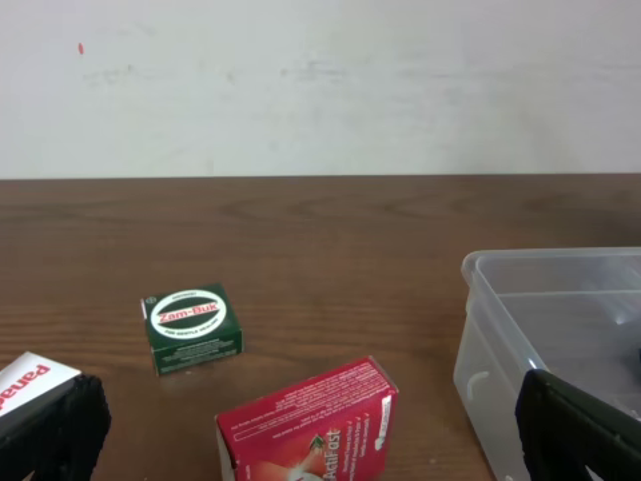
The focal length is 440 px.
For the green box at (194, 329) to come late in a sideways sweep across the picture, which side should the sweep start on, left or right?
Right.
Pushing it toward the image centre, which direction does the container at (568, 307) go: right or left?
Left.
